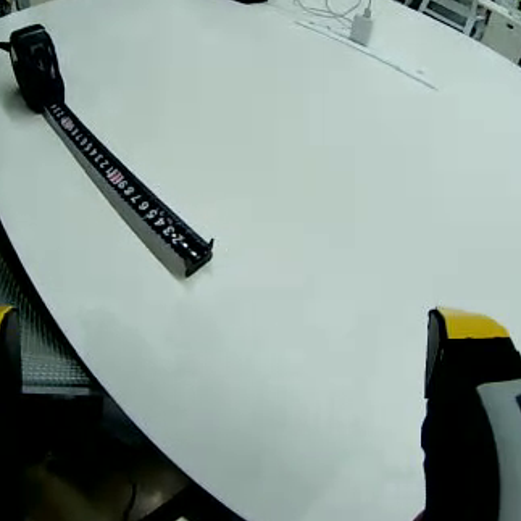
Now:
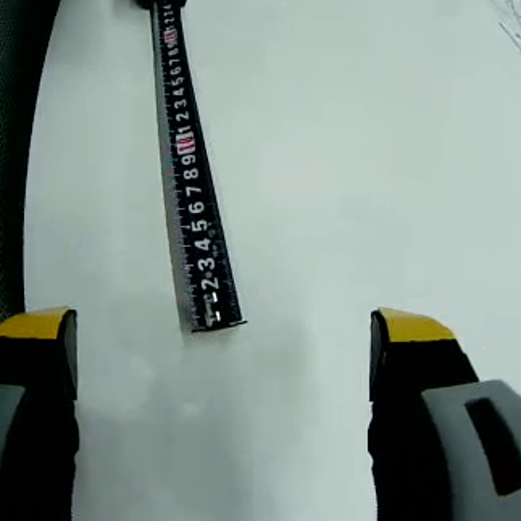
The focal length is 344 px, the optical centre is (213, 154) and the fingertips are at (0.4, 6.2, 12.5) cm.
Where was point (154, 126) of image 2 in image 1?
[85, 177]
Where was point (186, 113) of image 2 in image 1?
[106, 161]
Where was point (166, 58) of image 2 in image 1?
[72, 137]
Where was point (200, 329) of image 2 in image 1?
[190, 272]
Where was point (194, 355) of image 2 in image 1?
[192, 290]
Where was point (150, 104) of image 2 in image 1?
[75, 167]
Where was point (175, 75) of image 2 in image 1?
[84, 144]
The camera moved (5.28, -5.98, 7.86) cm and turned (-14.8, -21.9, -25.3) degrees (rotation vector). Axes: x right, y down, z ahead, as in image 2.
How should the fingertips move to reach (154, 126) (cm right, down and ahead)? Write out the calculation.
Match in image 1: (85, 177)
Lens distortion: too large to triangulate
Estimated depth ≈ 21.4 cm
Right of the camera = (x − centre x) × depth / focal length = (154 − 213) × 21.4 / 344 = -3.7 cm
Down from the camera = (y − centre y) × depth / focal length = (126 − 154) × 21.4 / 344 = -1.7 cm
From the fingertips = (right, down, depth) − fingertips = (-3.7, -1.7, 21.4) − (0.4, 6.2, 12.5) = (-4.1, -7.9, 8.9) cm
Between the fingers? no
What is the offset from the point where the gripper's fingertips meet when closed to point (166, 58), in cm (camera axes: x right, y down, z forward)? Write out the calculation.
Match in image 1: (72, 137)
Lens distortion: too large to triangulate
Estimated depth ≈ 23.7 cm
Right of the camera ≈ -3.3 cm
Down from the camera ≈ -6.8 cm
From the fingertips = (right, down, depth) − fingertips = (-3.3, -6.8, 23.7) − (0.4, 6.2, 12.5) = (-3.7, -13.0, 11.2) cm
Between the fingers? no
